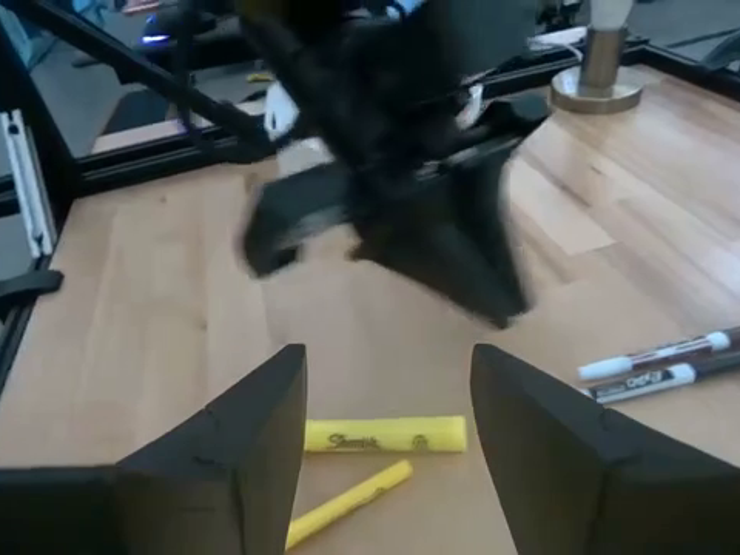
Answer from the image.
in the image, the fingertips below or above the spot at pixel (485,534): Above.
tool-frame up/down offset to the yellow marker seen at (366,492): 13 centimeters down.
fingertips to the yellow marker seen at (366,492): 17 centimeters.
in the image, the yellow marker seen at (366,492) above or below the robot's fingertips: Below.
